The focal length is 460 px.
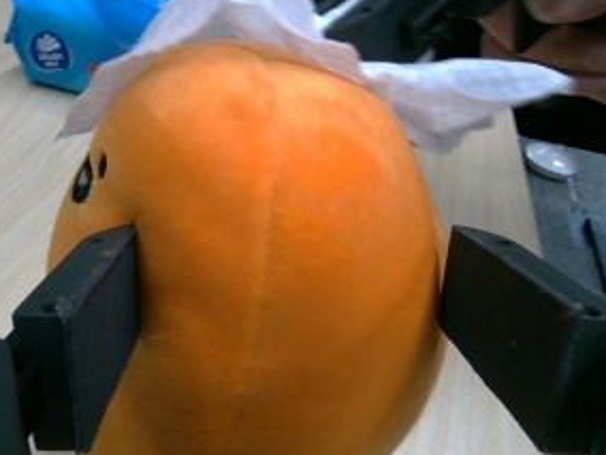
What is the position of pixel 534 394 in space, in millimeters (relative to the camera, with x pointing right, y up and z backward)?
(35, -26, -76)

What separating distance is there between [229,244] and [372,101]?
0.132ft

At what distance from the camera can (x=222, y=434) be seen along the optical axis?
80mm

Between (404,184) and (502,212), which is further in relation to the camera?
(502,212)

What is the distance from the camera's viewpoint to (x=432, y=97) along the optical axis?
0.390 feet

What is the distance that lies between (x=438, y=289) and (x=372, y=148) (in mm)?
36

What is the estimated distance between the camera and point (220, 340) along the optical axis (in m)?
0.08

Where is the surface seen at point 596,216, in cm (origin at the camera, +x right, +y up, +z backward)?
(81.1, 3.0, -138.1)

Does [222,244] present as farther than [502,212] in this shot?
No

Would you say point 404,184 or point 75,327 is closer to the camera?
point 75,327

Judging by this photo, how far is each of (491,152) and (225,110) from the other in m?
0.32

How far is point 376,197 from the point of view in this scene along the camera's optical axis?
8.3 cm

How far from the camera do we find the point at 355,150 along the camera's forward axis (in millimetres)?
81

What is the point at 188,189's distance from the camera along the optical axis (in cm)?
7.5

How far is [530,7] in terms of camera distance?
5.82 inches

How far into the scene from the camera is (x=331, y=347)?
0.265ft

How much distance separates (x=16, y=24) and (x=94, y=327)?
0.33 m
